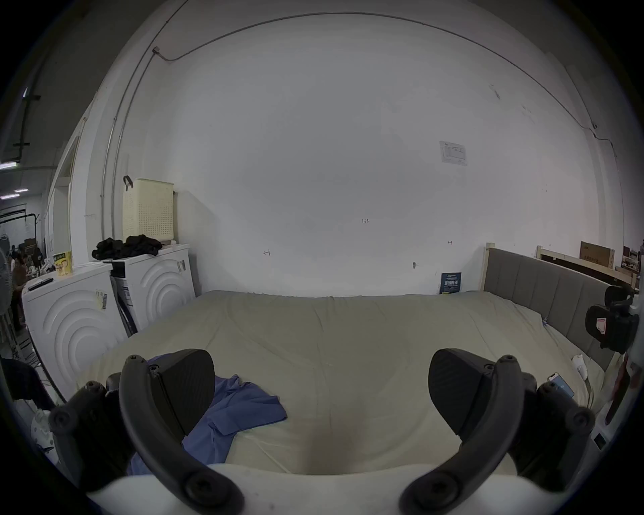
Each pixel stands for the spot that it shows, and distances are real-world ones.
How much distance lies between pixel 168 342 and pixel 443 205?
5.594ft

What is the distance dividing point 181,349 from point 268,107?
1534 mm

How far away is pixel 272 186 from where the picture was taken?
1.169 metres

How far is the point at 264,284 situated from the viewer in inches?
50.72

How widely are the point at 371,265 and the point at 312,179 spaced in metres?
0.666

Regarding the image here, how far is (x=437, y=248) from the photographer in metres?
1.144

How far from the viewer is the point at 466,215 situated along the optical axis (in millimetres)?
1077

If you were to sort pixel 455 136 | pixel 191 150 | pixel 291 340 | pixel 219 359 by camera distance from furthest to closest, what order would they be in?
pixel 191 150 → pixel 455 136 → pixel 291 340 → pixel 219 359

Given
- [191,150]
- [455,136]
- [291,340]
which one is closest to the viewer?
[291,340]

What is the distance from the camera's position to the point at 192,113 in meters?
1.090

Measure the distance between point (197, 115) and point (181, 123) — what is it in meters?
0.200

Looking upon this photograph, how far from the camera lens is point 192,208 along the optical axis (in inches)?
49.17

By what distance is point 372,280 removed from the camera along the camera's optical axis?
121.8 cm

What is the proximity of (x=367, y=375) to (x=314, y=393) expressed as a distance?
0.562 ft

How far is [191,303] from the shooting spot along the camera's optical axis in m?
0.970

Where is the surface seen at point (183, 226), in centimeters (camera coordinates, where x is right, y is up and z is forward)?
(-113.8, 26.1, 128.2)

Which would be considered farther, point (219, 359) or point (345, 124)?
point (345, 124)

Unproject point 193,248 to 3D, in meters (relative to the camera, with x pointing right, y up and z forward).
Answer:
(-1.036, 0.078, 1.305)

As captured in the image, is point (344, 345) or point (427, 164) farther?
point (427, 164)

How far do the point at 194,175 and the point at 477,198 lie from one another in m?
2.154

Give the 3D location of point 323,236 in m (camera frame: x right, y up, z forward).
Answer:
(0.005, 0.140, 1.199)

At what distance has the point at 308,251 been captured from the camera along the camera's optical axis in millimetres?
1223
